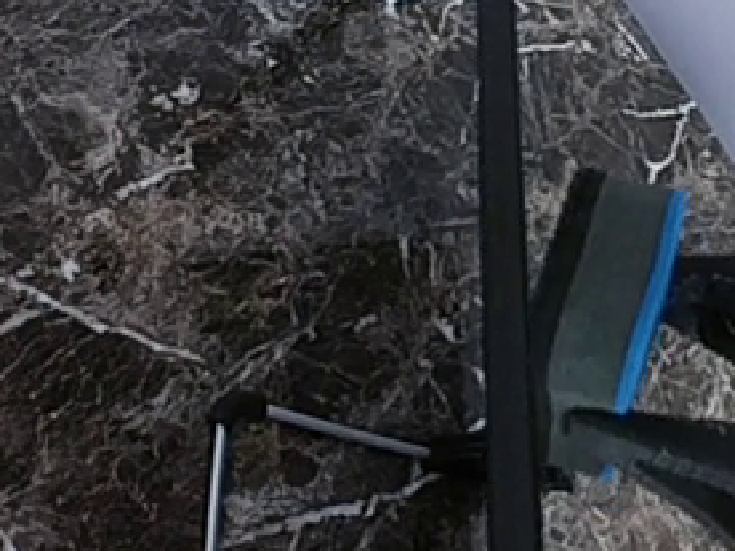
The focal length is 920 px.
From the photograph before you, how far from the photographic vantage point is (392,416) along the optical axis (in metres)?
0.397

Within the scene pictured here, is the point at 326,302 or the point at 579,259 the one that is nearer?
the point at 579,259

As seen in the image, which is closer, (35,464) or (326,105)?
(35,464)

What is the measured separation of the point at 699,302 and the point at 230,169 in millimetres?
268

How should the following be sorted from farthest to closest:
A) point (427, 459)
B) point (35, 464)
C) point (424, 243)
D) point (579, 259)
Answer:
point (424, 243) > point (427, 459) > point (35, 464) > point (579, 259)

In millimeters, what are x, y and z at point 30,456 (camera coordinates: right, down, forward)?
(-116, 63, 298)

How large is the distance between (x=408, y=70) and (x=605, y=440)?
1.230ft

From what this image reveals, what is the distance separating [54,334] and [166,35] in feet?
0.522

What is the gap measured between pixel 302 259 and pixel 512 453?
0.310 metres

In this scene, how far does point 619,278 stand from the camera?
5.44 inches

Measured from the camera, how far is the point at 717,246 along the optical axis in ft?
2.061

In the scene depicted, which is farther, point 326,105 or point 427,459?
point 326,105

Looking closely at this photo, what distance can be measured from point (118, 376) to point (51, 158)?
0.299 feet

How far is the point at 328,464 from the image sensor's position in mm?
367

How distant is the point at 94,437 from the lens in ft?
1.034

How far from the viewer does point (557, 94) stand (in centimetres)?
58.6

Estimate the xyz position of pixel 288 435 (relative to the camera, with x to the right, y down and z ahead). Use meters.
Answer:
(-0.032, 0.064, 0.362)

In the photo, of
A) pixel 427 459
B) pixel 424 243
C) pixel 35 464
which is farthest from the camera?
pixel 424 243

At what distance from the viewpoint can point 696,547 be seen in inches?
18.54

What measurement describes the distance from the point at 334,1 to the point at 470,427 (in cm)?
24.2

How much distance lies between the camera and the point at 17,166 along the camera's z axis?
339 millimetres

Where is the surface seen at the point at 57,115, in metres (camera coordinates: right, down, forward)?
(-0.129, -0.063, 0.359)

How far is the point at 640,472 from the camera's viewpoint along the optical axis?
0.162m
